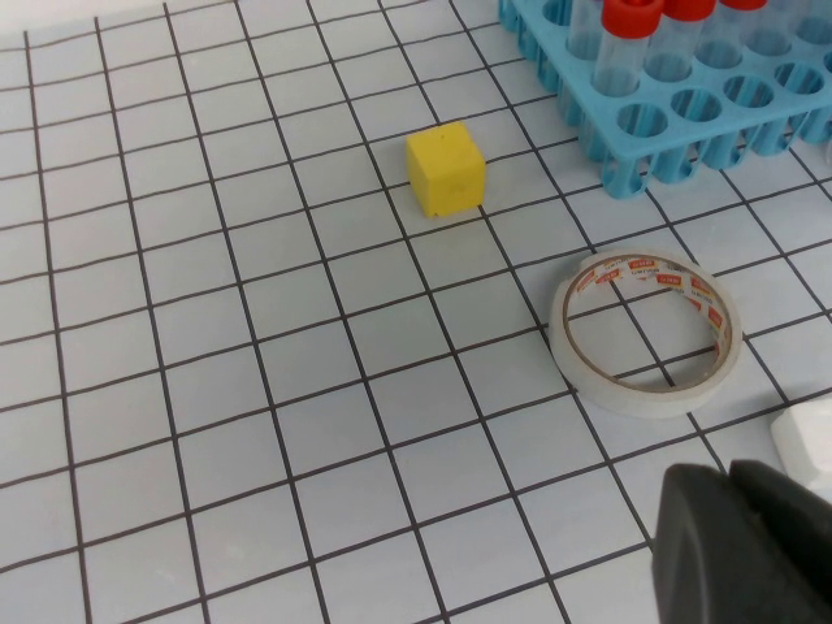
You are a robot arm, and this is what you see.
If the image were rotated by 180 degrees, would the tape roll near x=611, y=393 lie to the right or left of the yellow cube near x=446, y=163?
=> left
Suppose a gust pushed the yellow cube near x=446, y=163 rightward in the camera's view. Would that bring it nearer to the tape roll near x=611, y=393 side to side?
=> yes
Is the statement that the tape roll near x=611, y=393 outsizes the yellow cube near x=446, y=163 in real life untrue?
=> no
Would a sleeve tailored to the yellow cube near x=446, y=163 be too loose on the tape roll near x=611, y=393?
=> no
